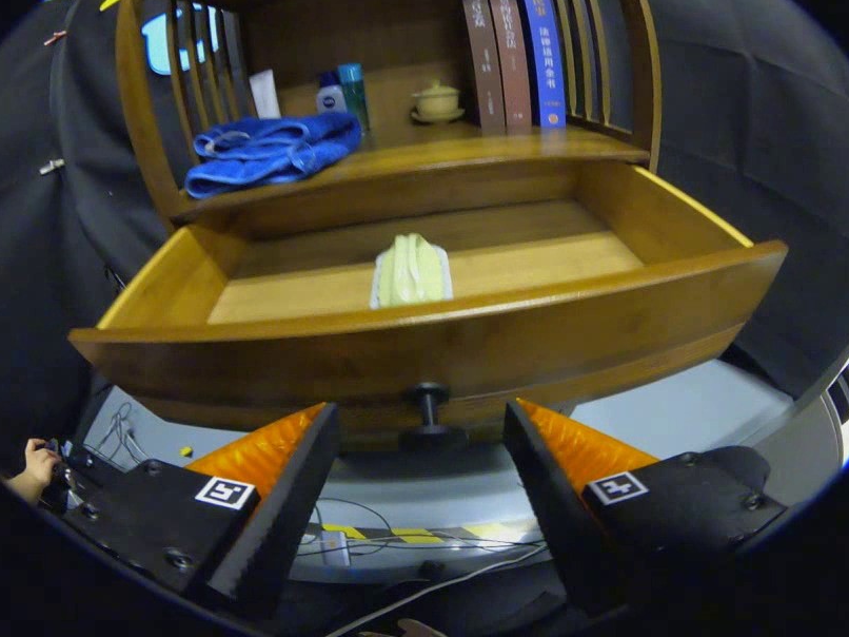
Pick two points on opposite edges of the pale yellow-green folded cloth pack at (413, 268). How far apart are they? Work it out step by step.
Actual size ≈ 6.9 cm
Edge pixels: (374, 273), (449, 264)
Size in pixels = √((449 - 374)² + (273 - 264)²) = 76 px
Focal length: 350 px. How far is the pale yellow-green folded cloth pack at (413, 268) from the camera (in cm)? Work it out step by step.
Distance from the camera = focal length · actual size / size in pixels = 350 · 6.9 / 76 = 31.8 cm
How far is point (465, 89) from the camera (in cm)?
52.7
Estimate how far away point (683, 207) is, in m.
0.244
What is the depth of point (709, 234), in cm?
21.6
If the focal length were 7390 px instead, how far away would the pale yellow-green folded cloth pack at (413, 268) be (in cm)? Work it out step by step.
Distance from the camera = focal length · actual size / size in pixels = 7390 · 6.9 / 76 = 670.9 cm
